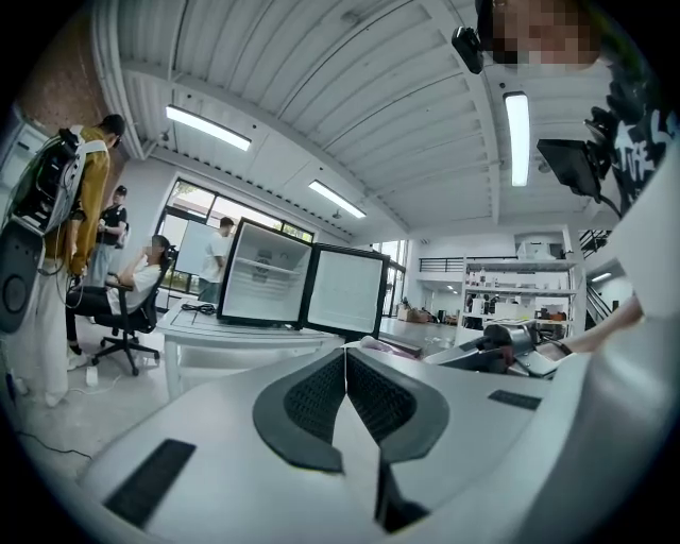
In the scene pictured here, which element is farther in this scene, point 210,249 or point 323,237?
point 323,237

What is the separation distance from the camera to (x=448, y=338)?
10.737 feet

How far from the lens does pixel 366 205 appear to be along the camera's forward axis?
3.099 metres

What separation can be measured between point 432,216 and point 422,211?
0.944 feet

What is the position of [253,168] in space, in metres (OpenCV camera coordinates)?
(-1.619, -1.901, 2.446)

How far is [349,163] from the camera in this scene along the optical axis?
2.147m

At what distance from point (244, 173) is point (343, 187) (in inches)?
78.33

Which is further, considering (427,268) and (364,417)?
(427,268)

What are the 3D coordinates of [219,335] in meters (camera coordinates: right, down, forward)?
(-0.454, 0.239, 0.492)

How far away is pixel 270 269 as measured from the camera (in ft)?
3.050

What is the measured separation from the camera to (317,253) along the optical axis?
2.800 ft

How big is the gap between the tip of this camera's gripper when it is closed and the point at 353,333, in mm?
705

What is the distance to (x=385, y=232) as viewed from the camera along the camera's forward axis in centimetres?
406.4

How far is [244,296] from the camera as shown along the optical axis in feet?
2.733

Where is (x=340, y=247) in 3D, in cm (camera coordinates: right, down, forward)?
(-0.4, -13.2, 86.5)

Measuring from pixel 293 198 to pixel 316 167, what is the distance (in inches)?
48.81

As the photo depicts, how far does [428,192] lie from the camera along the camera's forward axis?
7.839ft

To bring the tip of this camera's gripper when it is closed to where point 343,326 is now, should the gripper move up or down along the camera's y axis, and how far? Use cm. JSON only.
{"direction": "down", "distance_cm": 22.5}

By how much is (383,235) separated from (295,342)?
3.848 meters

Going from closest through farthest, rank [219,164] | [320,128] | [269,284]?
1. [269,284]
2. [320,128]
3. [219,164]

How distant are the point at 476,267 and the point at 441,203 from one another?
1.304 metres

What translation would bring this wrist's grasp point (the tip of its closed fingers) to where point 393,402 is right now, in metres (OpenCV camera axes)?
(0.017, 0.010, -0.048)

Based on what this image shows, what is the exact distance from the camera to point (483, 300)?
2.043 metres

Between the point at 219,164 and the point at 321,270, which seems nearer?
the point at 321,270

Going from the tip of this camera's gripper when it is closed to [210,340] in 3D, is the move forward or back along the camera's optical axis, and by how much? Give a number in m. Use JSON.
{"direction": "forward", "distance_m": 0.350}

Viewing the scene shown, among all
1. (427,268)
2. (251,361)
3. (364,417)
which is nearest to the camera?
(364,417)

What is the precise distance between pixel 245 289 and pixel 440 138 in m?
2.428
